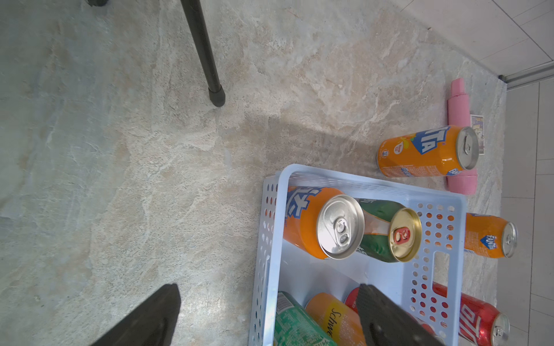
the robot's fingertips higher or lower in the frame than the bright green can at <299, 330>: Higher
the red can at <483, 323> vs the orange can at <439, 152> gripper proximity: The orange can
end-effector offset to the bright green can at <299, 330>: Right 3 cm, down 13 cm, forward 5 cm
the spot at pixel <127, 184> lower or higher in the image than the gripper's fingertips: Higher
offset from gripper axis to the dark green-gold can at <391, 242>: Right 12 cm, down 5 cm
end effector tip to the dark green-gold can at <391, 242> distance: 16 cm
